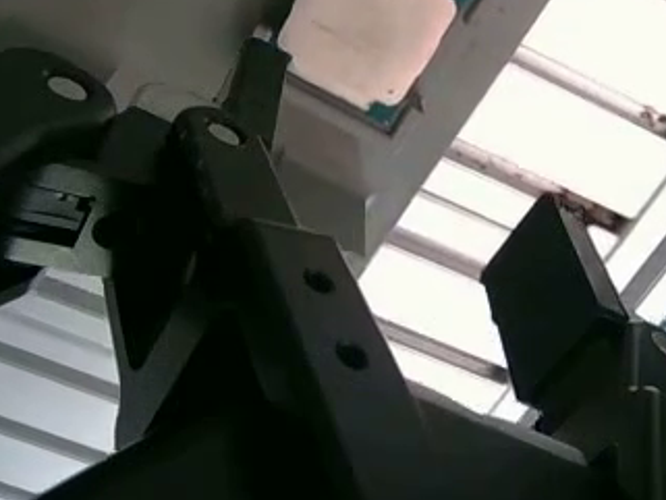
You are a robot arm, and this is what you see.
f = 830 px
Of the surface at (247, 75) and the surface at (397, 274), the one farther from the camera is the surface at (397, 274).
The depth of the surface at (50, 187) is 0.102 m.
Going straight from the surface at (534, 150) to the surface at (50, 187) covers 0.208 m.
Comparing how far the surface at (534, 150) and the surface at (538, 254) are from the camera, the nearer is the surface at (538, 254).
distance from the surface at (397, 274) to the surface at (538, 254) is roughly 0.164 m
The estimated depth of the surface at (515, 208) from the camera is 0.295 m.
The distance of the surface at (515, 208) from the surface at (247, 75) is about 0.172 m.
